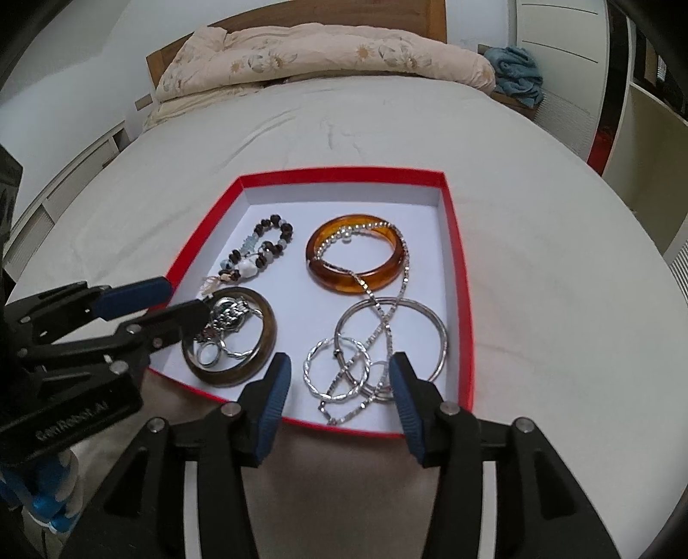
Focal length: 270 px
Depth-wise, how much farther is the bed @ 537,241 than pixel 554,389?

about 3.2 inches

How far is pixel 252,500 located from the bed @ 537,241?

about 12.3 inches

Distance, pixel 554,389 to pixel 452,98?

about 30.8 inches

Work out how far pixel 452,98 is from the camera's viewpoint.

about 22.2 inches

farther from camera: pixel 309,130 or pixel 390,94?

pixel 390,94

